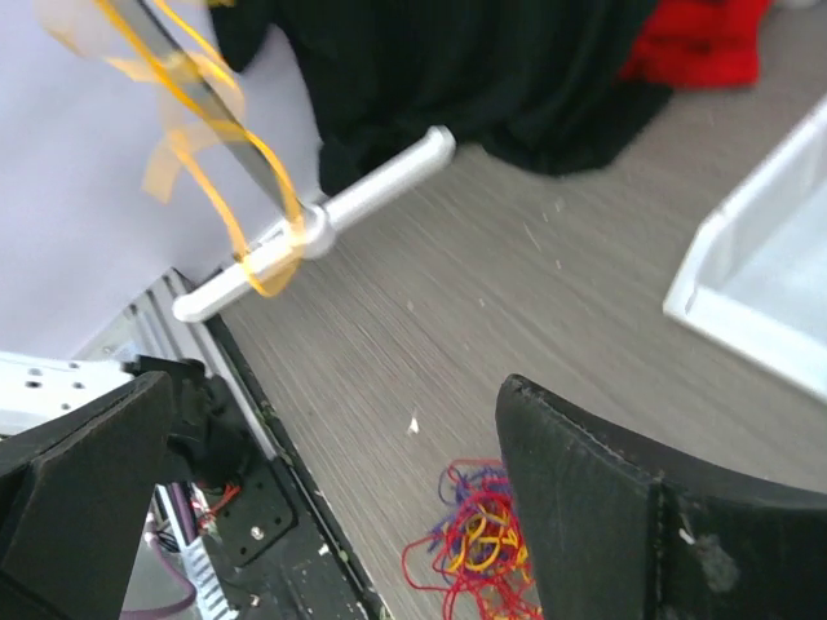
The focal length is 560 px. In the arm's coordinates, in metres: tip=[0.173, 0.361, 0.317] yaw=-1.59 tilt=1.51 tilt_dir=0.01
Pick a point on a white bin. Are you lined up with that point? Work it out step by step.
White bin: pixel (783, 289)
Spot straight below the gripper: (545, 582)
Error right in the image ≈ 0.204 m
Error up in the image ≈ 0.170 m
Image right, in the arm's axes = (cos(yaw), sin(yaw)) = (cos(-1.59), sin(-1.59)) = (-0.019, -1.000)
Image up, in the arm's axes = (-sin(yaw), cos(yaw)) = (1.000, -0.019)
Move = error right * image right + error up * image up = 0.204 * (-0.019, -1.000) + 0.170 * (1.000, -0.019) = (0.166, -0.207) m
Goal = tip + move = (0.173, 0.361) + (0.166, -0.207) = (0.339, 0.154) m
Length of the move = sqrt(0.166^2 + (-0.207)^2) = 0.265 m
Lined up (within 0.02 m)? 0.265 >= 0.02, so no
